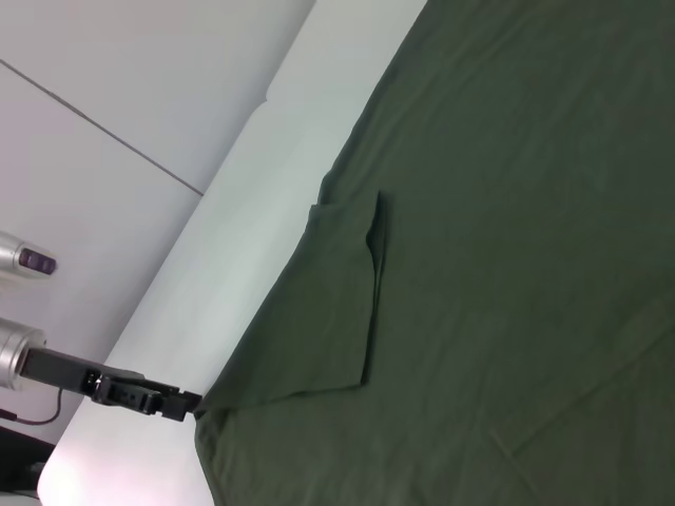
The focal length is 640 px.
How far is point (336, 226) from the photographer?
0.569m

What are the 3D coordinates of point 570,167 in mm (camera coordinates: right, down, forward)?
(146, -57, 416)

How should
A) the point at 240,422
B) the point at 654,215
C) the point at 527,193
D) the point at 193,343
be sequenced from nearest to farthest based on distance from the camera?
the point at 654,215
the point at 527,193
the point at 240,422
the point at 193,343

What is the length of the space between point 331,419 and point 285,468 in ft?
0.172

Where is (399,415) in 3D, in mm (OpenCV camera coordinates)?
(36, 105, 417)

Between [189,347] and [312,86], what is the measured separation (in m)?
0.345

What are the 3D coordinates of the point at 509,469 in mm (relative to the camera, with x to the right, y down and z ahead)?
(88, 114, 342)

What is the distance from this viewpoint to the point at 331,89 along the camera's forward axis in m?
0.741

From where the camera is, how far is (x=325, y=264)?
1.832 ft

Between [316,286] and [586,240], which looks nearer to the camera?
[586,240]

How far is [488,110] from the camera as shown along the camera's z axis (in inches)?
19.91

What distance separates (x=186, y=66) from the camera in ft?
2.806

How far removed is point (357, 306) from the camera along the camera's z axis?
0.503 meters

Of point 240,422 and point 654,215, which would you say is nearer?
point 654,215

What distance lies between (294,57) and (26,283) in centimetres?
45.1

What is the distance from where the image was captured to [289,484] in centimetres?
46.1

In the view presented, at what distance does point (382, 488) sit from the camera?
1.306ft

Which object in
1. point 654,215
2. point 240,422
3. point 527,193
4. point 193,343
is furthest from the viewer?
point 193,343

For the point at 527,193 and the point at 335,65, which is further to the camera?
the point at 335,65

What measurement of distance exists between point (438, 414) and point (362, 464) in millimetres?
65

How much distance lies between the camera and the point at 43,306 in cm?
80.9

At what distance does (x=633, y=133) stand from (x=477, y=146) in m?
0.125

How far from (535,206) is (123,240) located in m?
0.597
